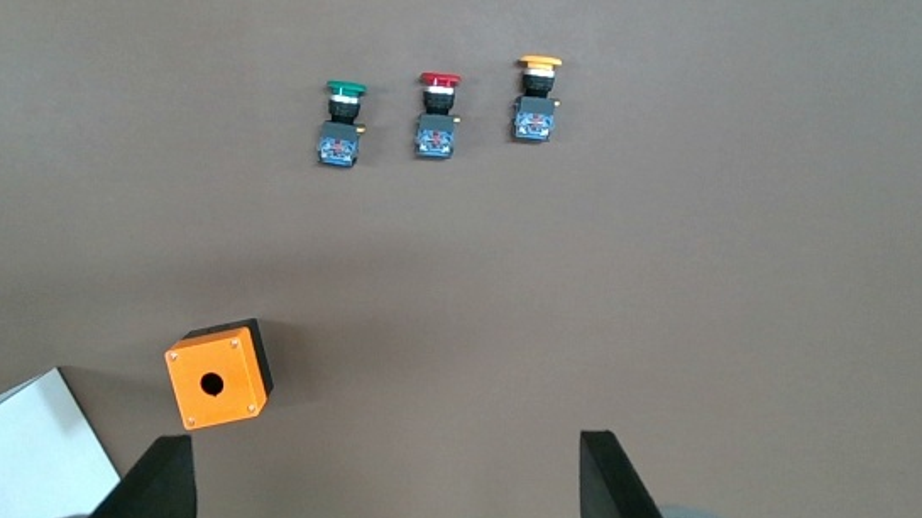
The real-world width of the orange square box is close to 3.3 in.
